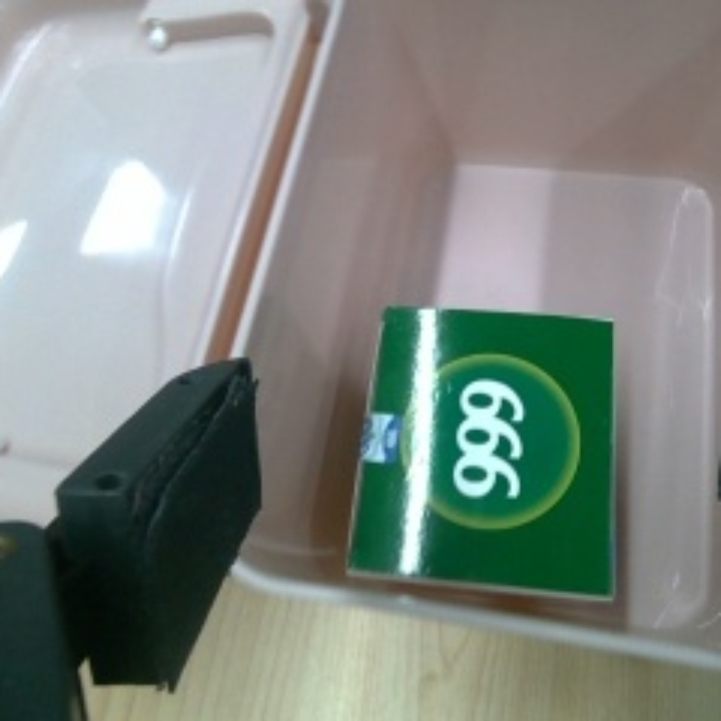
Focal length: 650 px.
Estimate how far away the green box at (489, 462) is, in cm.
19.3
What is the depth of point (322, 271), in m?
0.204
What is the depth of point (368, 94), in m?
0.233
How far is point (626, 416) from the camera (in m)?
0.268
